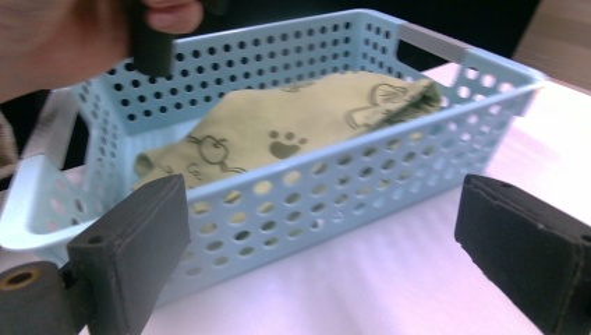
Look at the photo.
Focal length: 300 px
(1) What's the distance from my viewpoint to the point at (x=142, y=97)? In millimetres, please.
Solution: 293 millimetres
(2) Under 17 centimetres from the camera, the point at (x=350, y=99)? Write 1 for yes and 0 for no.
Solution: 0
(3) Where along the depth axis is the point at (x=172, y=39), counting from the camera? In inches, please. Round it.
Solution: 7 inches
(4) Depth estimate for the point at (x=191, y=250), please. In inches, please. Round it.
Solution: 6 inches
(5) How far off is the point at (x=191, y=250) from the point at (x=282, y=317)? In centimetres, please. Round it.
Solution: 6 centimetres
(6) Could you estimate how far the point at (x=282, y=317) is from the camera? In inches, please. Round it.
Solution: 7 inches
